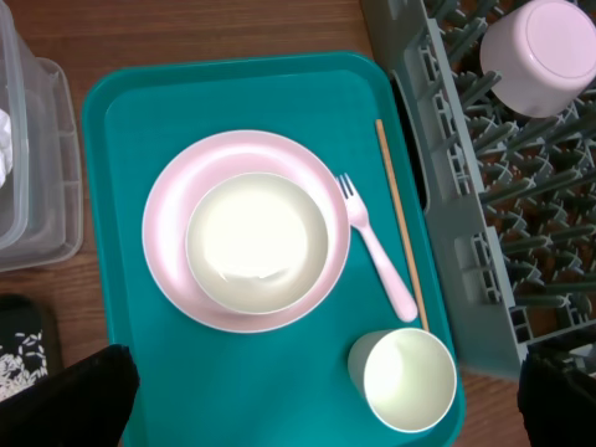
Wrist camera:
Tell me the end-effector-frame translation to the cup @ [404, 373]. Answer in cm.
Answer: Right by 6.8 cm, down by 20.8 cm, forward by 19.6 cm.
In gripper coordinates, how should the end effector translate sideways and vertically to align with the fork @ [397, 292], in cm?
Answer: Right by 6.8 cm, down by 16.3 cm.
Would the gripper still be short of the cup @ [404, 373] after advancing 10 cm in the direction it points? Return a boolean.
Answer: True
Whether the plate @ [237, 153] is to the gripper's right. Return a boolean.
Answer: False
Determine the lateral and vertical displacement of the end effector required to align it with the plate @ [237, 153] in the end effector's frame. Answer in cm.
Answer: Left by 8.8 cm, down by 3.7 cm.
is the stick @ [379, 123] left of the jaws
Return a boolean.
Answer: False
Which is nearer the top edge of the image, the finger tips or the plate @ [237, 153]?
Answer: The plate @ [237, 153].
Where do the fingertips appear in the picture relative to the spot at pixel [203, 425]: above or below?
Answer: Above.
